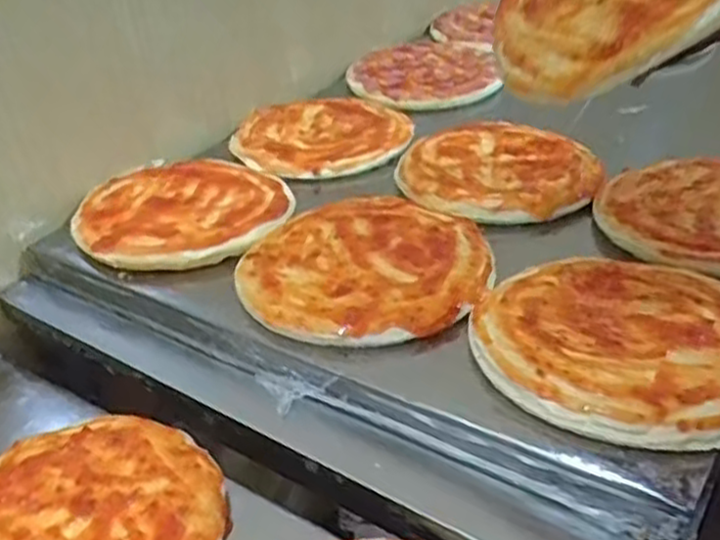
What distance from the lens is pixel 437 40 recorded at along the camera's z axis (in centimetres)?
111.6

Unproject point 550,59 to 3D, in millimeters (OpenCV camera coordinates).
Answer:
(111, -123, 443)

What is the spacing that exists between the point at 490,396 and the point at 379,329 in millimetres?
93

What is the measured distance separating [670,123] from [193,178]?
646mm

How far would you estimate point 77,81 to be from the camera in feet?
2.356

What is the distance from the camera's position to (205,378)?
609mm

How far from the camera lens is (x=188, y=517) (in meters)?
0.484

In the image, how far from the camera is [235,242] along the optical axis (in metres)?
0.640

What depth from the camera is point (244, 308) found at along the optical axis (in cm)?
58.4

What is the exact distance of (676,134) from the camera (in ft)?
3.448

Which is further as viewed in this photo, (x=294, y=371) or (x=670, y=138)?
(x=670, y=138)

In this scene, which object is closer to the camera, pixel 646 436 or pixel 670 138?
pixel 646 436

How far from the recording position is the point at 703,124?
3.402ft

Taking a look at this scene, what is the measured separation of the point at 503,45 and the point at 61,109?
1.449 ft

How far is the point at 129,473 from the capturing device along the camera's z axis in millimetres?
518

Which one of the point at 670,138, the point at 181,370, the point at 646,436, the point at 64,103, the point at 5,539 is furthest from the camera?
the point at 670,138

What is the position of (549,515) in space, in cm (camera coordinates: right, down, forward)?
(11.6, 15.1, 46.6)

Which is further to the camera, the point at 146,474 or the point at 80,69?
the point at 80,69

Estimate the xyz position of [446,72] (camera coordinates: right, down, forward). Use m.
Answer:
(0.114, -0.260, 0.999)

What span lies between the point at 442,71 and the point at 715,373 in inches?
24.88

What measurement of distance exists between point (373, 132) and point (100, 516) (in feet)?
1.624

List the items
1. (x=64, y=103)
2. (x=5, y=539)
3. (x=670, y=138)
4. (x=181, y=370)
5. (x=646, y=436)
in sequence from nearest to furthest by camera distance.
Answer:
1. (x=646, y=436)
2. (x=5, y=539)
3. (x=181, y=370)
4. (x=64, y=103)
5. (x=670, y=138)

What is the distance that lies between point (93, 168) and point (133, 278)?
18.2 centimetres
